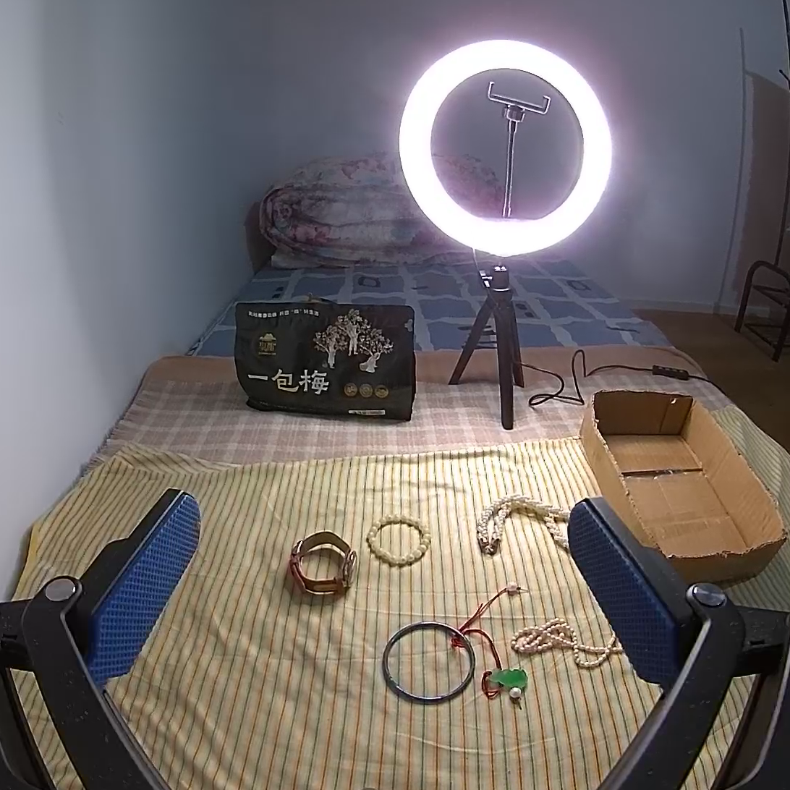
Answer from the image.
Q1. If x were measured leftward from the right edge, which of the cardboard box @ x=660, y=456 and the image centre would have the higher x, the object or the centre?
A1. The centre

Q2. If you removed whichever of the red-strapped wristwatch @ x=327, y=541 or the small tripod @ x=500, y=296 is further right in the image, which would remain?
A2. The red-strapped wristwatch

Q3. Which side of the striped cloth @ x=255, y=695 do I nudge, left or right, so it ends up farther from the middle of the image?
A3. Right

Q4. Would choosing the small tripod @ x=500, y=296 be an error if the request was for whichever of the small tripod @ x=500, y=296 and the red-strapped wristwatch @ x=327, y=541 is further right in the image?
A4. No

